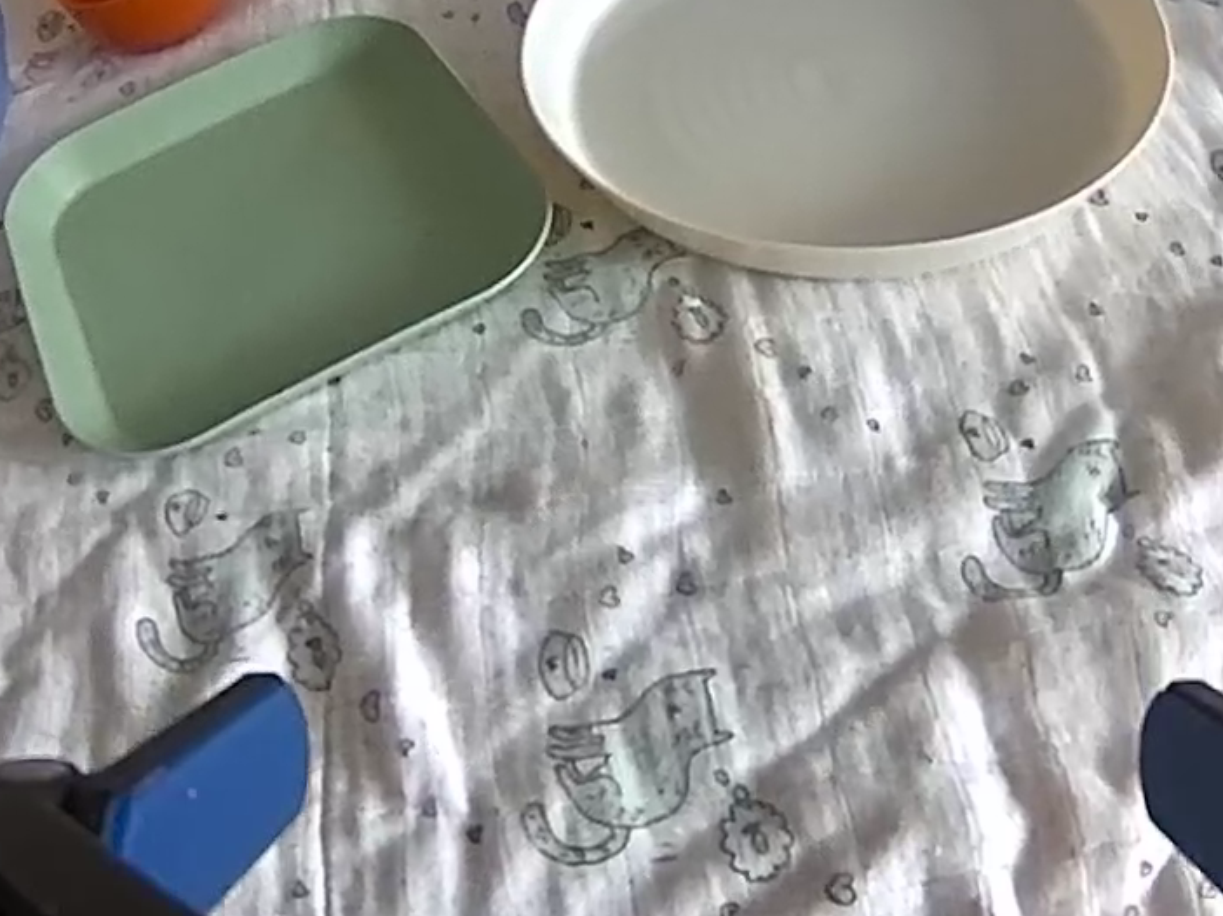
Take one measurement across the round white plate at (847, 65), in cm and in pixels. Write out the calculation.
Real span ≈ 19.2 cm
Edges: (520, 70), (1173, 70)
Span in pixels = 1173 − 520 = 653 px
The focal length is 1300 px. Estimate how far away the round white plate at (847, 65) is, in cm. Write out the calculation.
Depth = focal length × real span ÷ span in pixels = 1300 × 19.2 ÷ 653 = 38.2 cm
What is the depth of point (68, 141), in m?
0.362
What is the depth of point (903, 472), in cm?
28.7
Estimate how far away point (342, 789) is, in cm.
24.8
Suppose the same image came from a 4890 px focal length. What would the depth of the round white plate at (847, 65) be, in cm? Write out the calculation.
Depth = focal length × real span ÷ span in pixels = 4890 × 19.2 ÷ 653 = 143.8 cm
